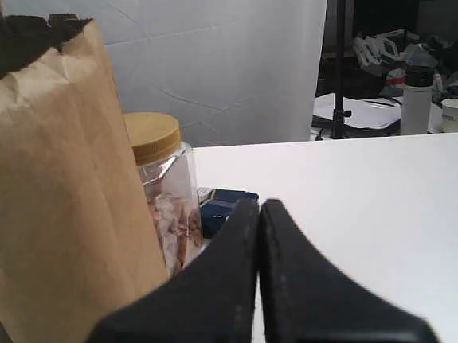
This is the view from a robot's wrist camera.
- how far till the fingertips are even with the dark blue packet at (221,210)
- The dark blue packet at (221,210) is 30.7 cm ahead.
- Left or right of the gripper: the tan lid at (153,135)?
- Confirmed: left.
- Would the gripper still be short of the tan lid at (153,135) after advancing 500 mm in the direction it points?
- No
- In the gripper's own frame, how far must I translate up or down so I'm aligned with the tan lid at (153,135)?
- The gripper's vertical error to the tan lid at (153,135), expressed in its own frame, is 4.6 cm down.
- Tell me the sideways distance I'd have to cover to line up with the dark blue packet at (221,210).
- 3.7 cm to the left.
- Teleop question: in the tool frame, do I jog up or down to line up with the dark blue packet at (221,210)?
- In the gripper frame, the vertical direction toward the dark blue packet at (221,210) is down.
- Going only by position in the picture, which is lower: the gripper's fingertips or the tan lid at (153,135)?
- In the picture, the gripper's fingertips appear lower than the tan lid at (153,135).
